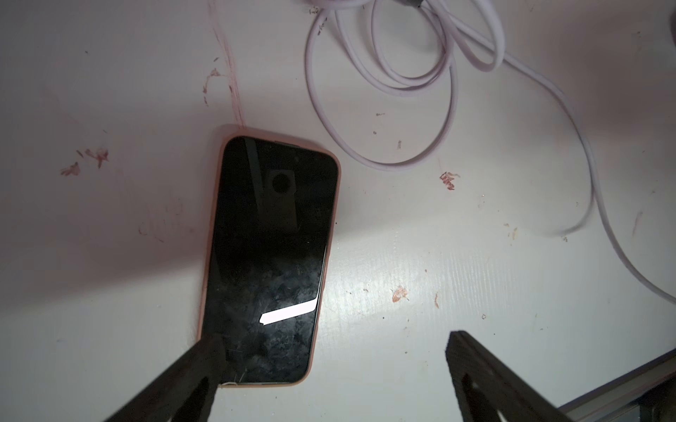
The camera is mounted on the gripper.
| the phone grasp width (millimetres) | 77 |
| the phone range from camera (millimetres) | 154 |
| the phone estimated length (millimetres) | 156 |
